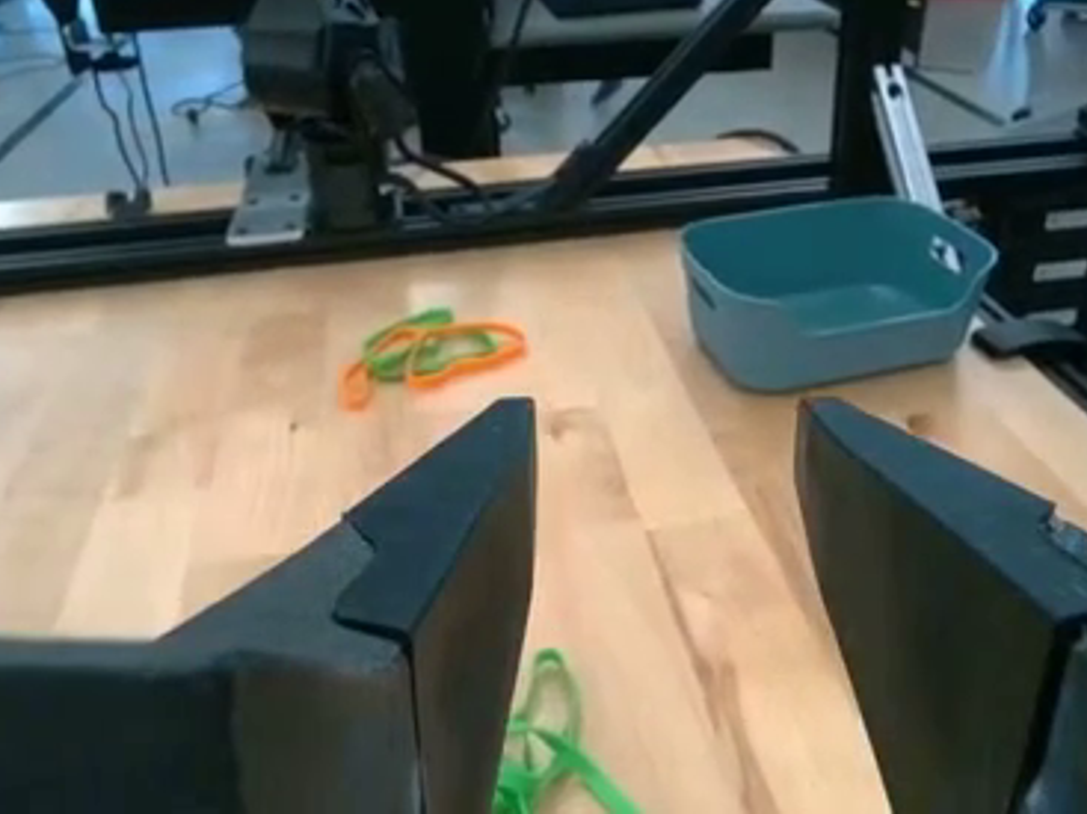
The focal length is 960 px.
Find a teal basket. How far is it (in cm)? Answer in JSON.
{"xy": [827, 291], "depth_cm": 57.4}
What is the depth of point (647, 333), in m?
0.549
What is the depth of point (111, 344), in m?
0.556
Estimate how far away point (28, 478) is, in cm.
44.6
